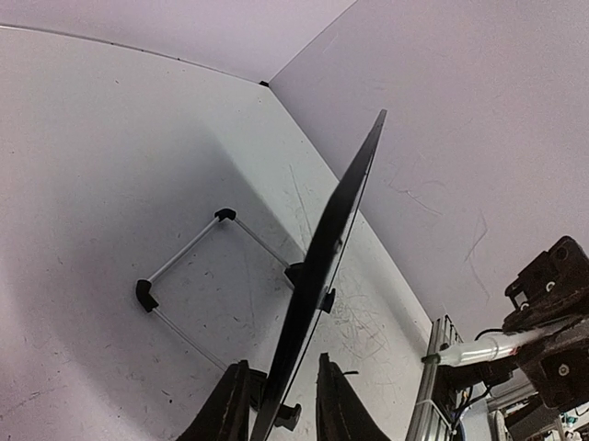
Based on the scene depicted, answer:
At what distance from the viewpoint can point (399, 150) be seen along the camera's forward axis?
26.13 inches

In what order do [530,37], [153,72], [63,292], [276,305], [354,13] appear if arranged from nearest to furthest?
[63,292], [276,305], [153,72], [530,37], [354,13]

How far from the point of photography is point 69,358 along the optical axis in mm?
151

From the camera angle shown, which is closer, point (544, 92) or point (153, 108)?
point (153, 108)

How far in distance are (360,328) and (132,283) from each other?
0.32m

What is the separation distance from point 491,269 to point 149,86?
0.75m

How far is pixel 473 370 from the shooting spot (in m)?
0.45

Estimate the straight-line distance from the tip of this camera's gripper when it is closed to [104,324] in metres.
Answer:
0.16

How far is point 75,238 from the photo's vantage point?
20.2 centimetres

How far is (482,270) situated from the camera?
23.80 inches

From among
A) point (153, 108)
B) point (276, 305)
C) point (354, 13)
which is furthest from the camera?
point (354, 13)

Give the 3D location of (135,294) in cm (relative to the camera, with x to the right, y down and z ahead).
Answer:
(-11.6, 6.1, 21.7)

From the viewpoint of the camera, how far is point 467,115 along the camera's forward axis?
22.75 inches

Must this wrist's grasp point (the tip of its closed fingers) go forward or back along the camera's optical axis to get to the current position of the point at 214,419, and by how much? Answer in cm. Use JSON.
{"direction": "back", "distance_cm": 3.4}

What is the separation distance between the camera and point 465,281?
62.6cm

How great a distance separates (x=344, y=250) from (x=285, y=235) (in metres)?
0.15

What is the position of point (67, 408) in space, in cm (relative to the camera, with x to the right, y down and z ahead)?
(-13.2, 11.7, 13.1)

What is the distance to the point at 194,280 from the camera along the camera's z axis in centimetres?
26.8

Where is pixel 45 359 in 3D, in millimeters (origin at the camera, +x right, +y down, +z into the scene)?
(-148, 89, 139)

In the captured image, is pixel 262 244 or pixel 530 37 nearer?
pixel 262 244

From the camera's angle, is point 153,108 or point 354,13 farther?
point 354,13

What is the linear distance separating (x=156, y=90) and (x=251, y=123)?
200 mm

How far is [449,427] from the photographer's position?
1.304 ft

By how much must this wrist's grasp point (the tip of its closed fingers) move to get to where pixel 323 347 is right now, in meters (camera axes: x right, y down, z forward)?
(0.042, 0.101, 0.243)

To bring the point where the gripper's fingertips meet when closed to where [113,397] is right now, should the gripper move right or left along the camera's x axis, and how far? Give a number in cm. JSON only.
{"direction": "left", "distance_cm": 11.2}

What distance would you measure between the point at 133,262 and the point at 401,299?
0.52 m

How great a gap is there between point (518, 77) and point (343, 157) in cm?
45.8
